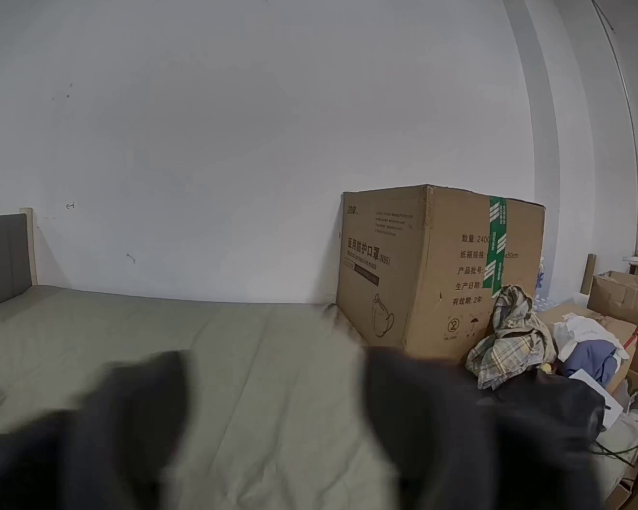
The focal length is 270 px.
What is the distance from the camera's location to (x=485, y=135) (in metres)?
1.321

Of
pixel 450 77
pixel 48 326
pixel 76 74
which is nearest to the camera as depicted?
pixel 48 326

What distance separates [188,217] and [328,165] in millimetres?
634

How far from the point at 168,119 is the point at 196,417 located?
3.586 feet

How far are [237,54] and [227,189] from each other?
0.621 m

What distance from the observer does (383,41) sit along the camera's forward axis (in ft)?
3.566

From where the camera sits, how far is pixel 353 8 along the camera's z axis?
40.08 inches

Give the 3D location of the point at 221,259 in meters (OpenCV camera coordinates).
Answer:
(-0.408, 0.023, 1.101)

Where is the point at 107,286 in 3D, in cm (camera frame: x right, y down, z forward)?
(-94.5, 16.4, 98.6)

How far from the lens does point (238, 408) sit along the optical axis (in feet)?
1.650

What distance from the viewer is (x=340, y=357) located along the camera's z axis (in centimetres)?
76.9

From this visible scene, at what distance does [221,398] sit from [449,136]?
147.9 centimetres

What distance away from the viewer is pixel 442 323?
68.1cm

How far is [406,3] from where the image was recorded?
107.0 cm

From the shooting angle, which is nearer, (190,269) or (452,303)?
(452,303)

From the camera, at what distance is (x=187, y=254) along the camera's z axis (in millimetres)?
1061

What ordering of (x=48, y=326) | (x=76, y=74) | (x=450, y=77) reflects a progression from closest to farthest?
1. (x=48, y=326)
2. (x=76, y=74)
3. (x=450, y=77)

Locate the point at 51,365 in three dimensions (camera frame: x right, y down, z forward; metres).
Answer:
(-0.646, 0.304, 0.423)

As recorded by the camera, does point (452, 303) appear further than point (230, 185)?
No

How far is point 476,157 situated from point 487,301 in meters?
0.992

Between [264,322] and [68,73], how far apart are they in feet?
4.971

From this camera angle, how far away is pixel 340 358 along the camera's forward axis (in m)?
0.764

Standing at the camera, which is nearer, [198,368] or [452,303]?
[198,368]
